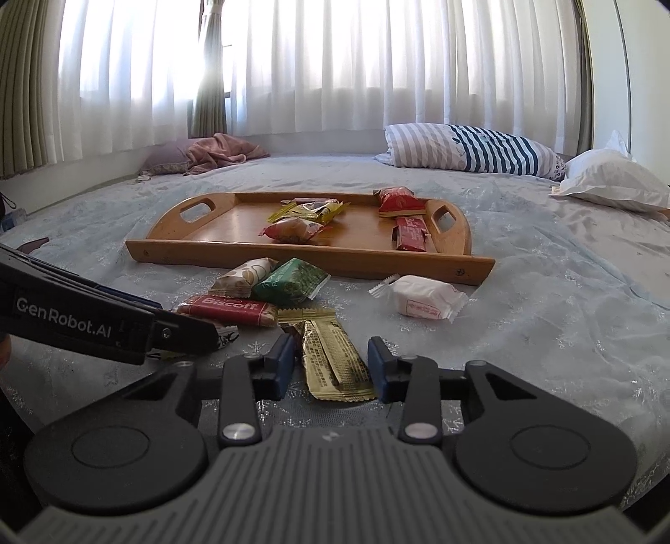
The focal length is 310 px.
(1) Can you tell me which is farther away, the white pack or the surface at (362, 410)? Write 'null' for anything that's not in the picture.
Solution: white pack
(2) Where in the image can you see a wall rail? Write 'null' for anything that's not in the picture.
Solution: null
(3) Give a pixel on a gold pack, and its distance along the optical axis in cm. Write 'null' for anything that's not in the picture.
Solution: (332, 362), 13.4 cm
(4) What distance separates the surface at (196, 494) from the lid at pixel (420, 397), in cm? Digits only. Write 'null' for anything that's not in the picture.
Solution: null
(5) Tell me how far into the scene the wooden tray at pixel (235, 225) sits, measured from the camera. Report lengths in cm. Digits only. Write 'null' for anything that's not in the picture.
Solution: 39.5
